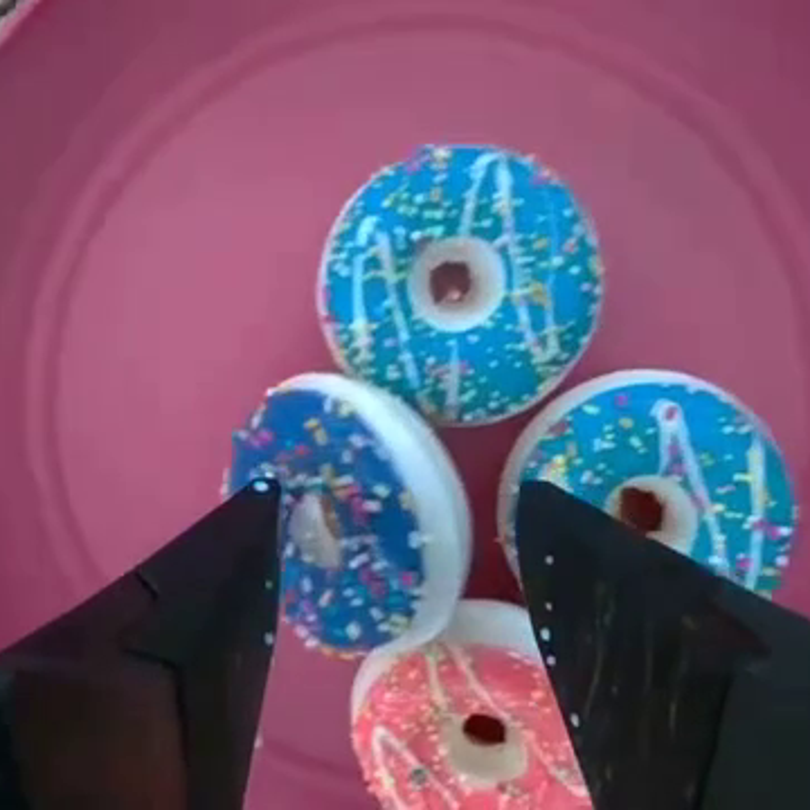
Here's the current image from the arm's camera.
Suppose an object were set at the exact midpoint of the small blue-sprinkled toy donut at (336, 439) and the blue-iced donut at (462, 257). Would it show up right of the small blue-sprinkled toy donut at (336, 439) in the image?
yes
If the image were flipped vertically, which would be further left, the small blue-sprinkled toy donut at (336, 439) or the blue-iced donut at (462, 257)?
the small blue-sprinkled toy donut
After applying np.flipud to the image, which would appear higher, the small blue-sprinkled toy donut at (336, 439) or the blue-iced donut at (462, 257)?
the small blue-sprinkled toy donut
